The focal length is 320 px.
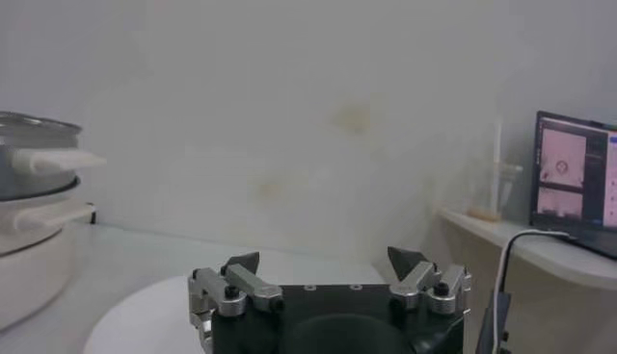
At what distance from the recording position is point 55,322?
36.8 cm

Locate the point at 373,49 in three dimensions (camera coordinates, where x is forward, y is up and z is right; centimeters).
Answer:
(67.2, 28.3, 13.3)

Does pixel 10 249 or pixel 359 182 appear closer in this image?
pixel 10 249

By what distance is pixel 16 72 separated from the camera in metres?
0.637

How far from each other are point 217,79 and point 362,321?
62.9cm

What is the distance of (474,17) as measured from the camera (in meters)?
0.676

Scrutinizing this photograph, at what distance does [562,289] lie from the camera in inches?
29.00

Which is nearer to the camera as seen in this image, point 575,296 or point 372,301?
point 372,301

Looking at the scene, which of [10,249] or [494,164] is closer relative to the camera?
[10,249]

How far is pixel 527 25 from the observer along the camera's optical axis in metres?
0.687

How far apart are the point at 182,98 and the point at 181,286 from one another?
0.393m

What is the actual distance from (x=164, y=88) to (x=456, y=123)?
636 millimetres

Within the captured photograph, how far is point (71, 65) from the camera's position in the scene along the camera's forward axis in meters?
0.647

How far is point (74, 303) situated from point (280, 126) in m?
0.459

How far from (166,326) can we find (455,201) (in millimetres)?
637

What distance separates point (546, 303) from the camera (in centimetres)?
74.2

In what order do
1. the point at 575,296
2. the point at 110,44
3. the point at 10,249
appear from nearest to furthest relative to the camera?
1. the point at 10,249
2. the point at 110,44
3. the point at 575,296

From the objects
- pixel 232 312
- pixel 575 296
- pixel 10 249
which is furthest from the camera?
pixel 575 296

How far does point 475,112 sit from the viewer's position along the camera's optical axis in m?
0.708

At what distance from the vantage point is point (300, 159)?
2.285ft

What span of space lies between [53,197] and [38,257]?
7.2cm

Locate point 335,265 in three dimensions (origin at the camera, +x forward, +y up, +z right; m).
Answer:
(0.687, -0.180, 0.052)

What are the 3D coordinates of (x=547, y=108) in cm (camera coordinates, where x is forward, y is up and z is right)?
(71.8, 17.1, 54.0)
